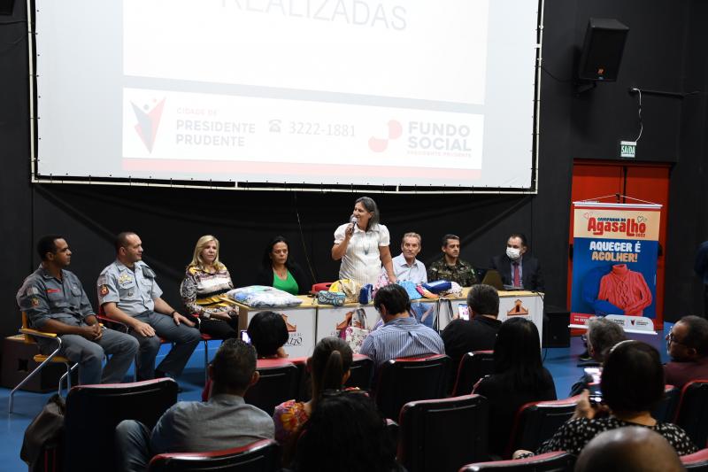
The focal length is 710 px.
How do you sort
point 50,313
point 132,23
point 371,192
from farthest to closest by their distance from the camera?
point 371,192
point 132,23
point 50,313

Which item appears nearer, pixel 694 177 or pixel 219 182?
pixel 219 182

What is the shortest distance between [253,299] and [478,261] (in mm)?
3677

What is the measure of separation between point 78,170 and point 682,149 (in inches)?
279

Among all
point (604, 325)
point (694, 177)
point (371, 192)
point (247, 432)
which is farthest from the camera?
point (694, 177)

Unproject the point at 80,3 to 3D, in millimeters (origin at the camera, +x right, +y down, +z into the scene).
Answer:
(-2155, -1837, 5602)

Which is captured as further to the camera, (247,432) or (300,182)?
(300,182)

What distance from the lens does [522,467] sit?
1938 millimetres

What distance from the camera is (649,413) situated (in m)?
2.02

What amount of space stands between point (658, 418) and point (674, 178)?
6.64m

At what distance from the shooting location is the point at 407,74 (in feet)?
23.3

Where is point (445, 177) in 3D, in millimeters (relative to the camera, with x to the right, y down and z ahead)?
(953, -608, 7383)

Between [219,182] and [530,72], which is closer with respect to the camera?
[219,182]

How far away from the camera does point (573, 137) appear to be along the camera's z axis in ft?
27.5

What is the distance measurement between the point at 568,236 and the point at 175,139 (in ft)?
15.7

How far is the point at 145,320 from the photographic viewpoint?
5.19 meters

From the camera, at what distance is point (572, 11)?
8.19m

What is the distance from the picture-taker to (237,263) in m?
6.83

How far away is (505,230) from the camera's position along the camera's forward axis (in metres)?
8.17

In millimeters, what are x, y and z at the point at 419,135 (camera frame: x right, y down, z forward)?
(665, -1018, 7160)

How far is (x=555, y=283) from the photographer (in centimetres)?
837

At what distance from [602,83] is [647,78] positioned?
27.9 inches

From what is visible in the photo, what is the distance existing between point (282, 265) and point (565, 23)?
4643mm
